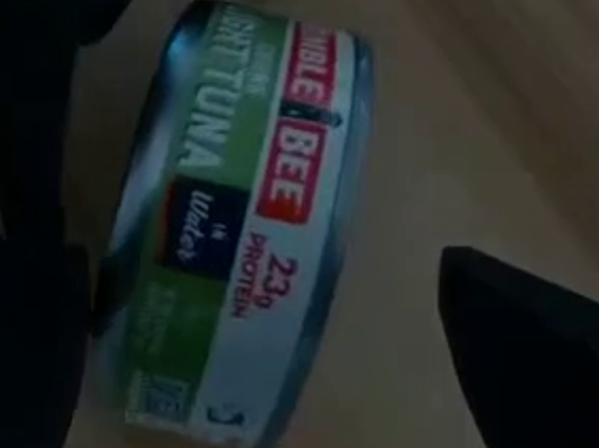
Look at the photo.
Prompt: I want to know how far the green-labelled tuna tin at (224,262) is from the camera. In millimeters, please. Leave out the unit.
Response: 106

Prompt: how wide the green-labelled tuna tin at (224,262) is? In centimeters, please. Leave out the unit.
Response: 3.6

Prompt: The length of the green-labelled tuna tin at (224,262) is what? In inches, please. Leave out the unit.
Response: 2.9

